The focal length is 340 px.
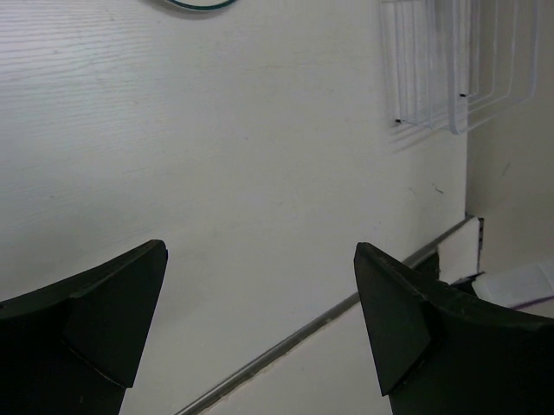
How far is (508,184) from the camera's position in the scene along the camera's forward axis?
0.78 m

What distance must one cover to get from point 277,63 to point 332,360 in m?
0.48

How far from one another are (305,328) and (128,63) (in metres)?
0.44

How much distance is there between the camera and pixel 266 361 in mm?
496

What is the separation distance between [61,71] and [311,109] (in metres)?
0.29

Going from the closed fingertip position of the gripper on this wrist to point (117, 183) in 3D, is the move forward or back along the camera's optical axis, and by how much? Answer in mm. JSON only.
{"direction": "forward", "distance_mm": 183}

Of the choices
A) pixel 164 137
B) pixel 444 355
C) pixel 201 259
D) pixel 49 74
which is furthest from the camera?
pixel 201 259

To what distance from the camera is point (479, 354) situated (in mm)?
59

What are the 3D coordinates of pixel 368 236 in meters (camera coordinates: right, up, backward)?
(0.171, -0.045, -0.595)

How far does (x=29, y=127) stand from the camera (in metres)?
0.28

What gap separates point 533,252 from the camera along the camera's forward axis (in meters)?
0.78

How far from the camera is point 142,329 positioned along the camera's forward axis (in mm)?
127

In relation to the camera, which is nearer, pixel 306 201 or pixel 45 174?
pixel 45 174

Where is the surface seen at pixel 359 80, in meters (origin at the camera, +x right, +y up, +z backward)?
(0.136, 0.198, -0.515)

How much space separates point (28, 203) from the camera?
292mm

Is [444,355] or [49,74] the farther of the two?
[49,74]

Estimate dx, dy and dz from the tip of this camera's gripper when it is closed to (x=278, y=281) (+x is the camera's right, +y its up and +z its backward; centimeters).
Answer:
(1.6, -8.4, -33.4)

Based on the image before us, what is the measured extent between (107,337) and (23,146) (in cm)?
25.9

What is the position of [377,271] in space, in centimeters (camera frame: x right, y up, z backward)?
(3.7, -2.1, -11.6)

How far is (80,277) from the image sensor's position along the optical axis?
99 millimetres

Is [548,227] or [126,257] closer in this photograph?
[126,257]

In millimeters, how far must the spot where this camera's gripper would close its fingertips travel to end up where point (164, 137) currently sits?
247

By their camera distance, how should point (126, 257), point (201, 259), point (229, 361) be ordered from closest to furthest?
point (126, 257), point (201, 259), point (229, 361)

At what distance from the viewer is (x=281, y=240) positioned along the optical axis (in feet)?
1.56

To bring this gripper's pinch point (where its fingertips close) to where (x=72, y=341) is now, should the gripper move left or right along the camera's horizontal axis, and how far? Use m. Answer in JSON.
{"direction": "left", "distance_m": 0.044}

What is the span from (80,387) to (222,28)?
37.5cm

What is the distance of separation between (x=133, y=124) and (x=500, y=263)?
35.74 inches
